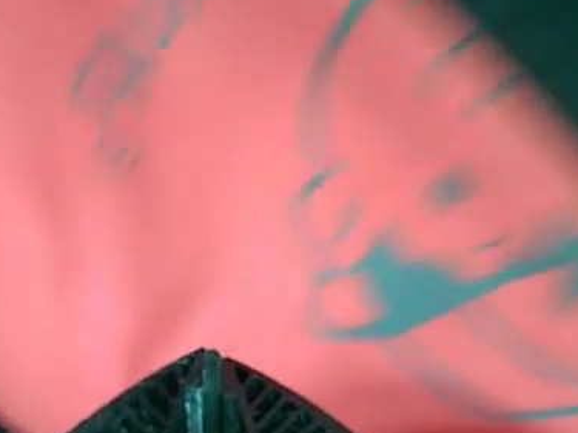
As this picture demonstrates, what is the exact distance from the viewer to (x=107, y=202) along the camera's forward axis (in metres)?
0.178

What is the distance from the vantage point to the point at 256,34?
0.176m

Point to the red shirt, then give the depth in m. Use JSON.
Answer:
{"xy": [68, 210], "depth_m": 0.177}

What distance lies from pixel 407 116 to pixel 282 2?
42mm

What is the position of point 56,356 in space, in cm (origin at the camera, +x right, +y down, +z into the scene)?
(-6.1, 3.7, 18.0)

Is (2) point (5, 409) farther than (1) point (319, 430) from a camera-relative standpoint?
Yes

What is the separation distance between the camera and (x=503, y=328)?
190mm

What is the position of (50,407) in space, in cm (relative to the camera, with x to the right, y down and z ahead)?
(-6.4, 5.1, 18.2)

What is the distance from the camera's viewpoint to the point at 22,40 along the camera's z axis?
0.556 feet

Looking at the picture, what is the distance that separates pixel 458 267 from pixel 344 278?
0.030 m

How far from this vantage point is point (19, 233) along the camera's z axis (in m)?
0.174

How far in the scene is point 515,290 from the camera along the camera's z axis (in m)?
0.189

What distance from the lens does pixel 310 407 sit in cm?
11.2

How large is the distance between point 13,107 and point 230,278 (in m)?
0.069

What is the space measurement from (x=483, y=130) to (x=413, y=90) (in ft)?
0.068

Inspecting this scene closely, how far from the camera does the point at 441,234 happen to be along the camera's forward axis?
0.184 m
